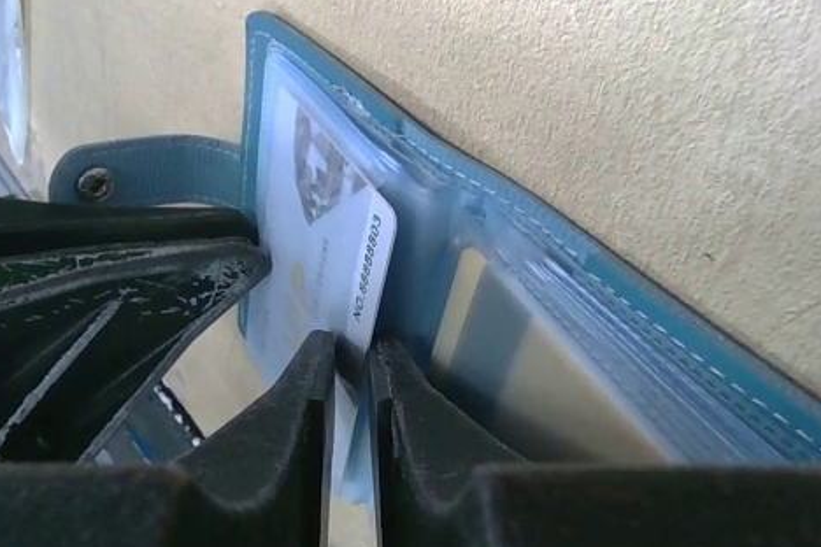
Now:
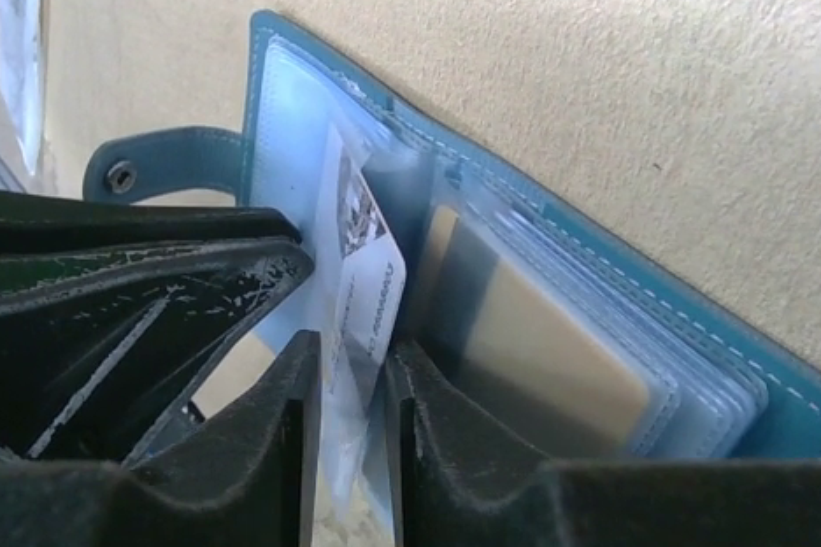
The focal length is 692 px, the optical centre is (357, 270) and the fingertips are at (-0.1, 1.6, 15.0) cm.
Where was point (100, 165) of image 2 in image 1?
[70, 171]
